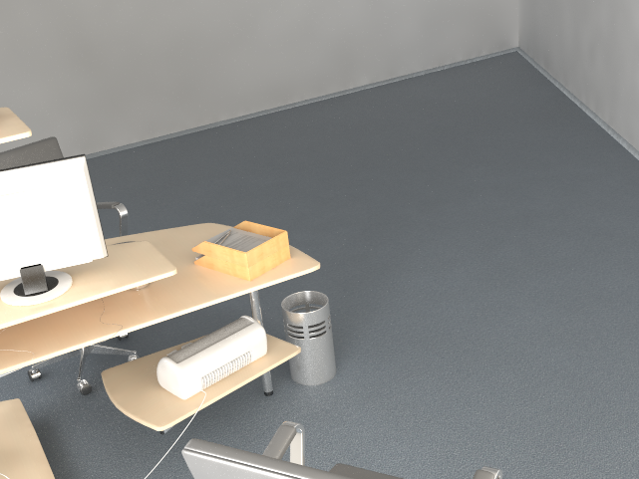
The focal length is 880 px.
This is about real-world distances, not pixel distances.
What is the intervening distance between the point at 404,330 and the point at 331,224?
4.72 ft

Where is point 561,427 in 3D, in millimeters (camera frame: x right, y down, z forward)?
(944, 736, 3457)

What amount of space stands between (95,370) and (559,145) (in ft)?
12.5

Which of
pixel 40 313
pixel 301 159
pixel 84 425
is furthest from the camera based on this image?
pixel 301 159

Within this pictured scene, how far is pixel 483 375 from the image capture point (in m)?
3.84

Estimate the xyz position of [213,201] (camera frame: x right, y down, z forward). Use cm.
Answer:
(-74, -26, 617)

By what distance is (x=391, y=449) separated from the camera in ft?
11.3

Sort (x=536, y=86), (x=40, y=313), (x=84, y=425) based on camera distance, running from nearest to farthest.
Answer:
(x=40, y=313)
(x=84, y=425)
(x=536, y=86)

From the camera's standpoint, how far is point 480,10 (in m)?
8.92

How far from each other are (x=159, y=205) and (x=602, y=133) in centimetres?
326

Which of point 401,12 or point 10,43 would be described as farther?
point 401,12

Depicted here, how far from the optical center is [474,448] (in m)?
3.39

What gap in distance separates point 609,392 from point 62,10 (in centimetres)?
524

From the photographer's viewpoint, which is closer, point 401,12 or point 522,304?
point 522,304

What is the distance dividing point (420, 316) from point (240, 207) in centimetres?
201

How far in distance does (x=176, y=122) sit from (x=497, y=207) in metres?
3.32

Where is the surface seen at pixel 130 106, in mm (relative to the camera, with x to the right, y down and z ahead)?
(-1605, -1129, 7489)

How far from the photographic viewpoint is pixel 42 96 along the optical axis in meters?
7.11

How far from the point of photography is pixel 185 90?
7.69 m

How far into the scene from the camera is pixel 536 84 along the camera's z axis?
8.02m

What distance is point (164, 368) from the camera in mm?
3386

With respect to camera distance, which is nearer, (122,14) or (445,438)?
(445,438)

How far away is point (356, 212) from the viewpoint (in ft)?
18.7
